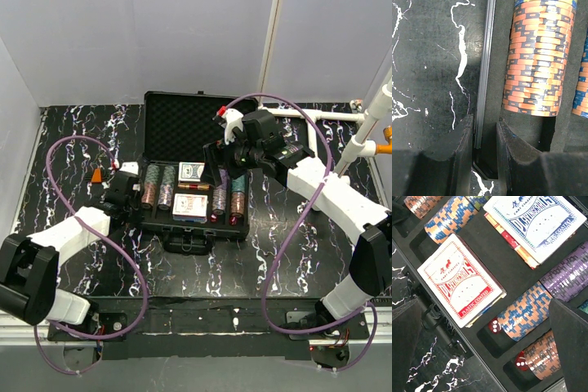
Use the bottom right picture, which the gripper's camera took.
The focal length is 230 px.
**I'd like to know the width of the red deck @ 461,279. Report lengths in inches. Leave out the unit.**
3.5

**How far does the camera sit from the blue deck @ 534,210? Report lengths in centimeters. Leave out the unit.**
24.2

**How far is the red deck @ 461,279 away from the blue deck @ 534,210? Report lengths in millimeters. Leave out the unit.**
110

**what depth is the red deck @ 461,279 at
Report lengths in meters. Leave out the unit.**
0.260

